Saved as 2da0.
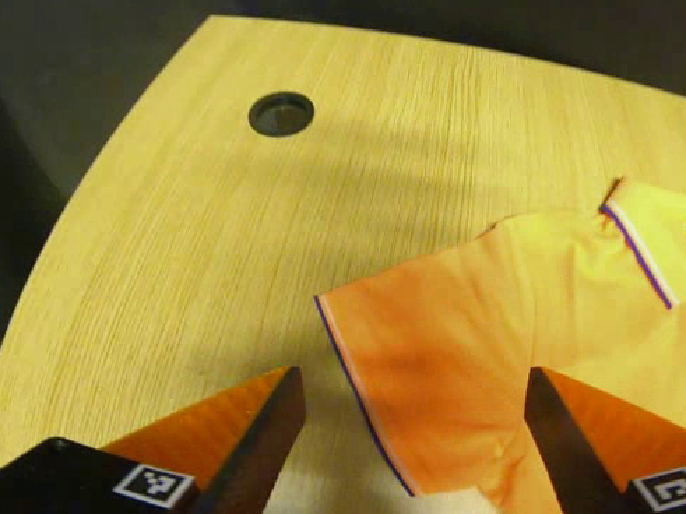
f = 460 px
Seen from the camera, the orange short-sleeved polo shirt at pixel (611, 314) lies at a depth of 25.7 cm.
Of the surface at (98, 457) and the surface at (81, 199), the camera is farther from the surface at (81, 199).
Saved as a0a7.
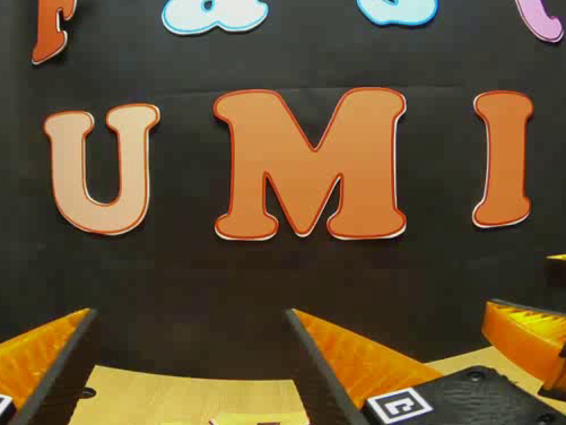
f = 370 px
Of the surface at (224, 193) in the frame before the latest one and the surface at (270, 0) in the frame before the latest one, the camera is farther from the surface at (270, 0) in the frame before the latest one.
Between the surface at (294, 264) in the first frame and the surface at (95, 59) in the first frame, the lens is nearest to the surface at (294, 264) in the first frame.
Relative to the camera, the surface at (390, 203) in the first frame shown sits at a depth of 29.8 cm.
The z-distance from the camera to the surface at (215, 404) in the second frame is 63.5 cm.
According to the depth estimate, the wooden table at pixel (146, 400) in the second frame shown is 60.6 cm from the camera.
